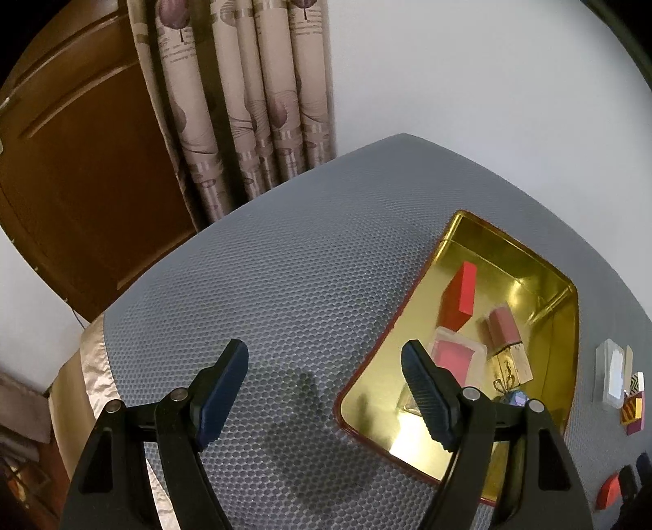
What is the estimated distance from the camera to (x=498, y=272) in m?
0.24

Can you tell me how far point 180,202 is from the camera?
20.18 inches

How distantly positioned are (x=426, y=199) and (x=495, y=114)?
256 millimetres

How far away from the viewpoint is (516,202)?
0.33m

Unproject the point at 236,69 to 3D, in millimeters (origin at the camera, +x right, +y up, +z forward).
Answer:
(-191, 451, 383)

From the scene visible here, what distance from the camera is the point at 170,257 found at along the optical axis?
0.913 feet

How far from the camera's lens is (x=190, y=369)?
0.19m

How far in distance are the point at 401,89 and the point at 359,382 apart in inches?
22.16

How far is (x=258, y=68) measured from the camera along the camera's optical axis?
0.43 metres

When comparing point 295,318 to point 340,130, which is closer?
point 295,318

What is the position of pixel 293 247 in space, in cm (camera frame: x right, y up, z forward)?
(-3.4, 3.3, 27.7)

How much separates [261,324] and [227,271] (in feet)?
0.26

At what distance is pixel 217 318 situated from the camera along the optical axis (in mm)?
225

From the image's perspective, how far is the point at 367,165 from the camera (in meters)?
0.38

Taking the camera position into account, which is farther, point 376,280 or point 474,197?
point 474,197

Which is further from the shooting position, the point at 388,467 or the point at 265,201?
the point at 265,201

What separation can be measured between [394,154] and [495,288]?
30.3 centimetres
